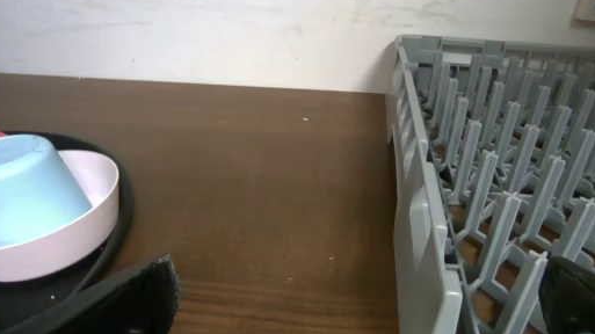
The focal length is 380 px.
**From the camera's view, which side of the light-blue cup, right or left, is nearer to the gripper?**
right

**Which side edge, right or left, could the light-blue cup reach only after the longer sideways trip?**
right

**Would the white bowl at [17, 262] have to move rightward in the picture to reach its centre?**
yes

